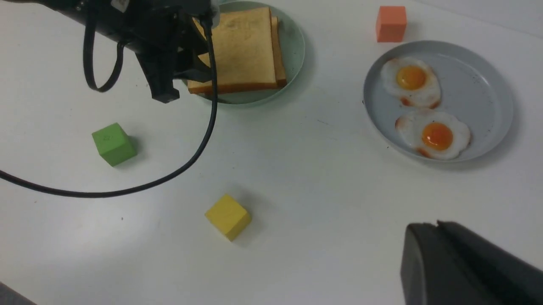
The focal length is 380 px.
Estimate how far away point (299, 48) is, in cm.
55.5
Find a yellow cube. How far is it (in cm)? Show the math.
Pixel: (227, 214)
Edges: (215, 204), (242, 229)
Size in the image = sqrt((242 - 215)^2 + (229 - 204)^2) = 37 px
Actual size: about 4.3 cm
Depth = focal length * actual size / size in the image = 380 * 4.3 / 37 = 44.2 cm
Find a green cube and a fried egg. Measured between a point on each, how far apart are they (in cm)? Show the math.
Green cube: pixel (112, 140), depth: about 47.6 cm
Fried egg: pixel (408, 76), depth: about 52.2 cm
Gap in the image plane: about 39.0 cm
Depth gap = 52.2 - 47.6 = 4.6 cm
Total distance = sqrt(gap in the image plane^2 + depth gap^2) = sqrt(39.0^2 + 4.6^2) = 39.3 cm
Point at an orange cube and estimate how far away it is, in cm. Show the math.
Pixel: (391, 26)
Edges: (376, 24), (406, 24)
Size in the image = 406 - 376 = 30 px
Actual size: about 4.0 cm
Depth = focal length * actual size / size in the image = 380 * 4.0 / 30 = 50.7 cm
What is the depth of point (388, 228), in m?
0.449
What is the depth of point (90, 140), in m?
0.518
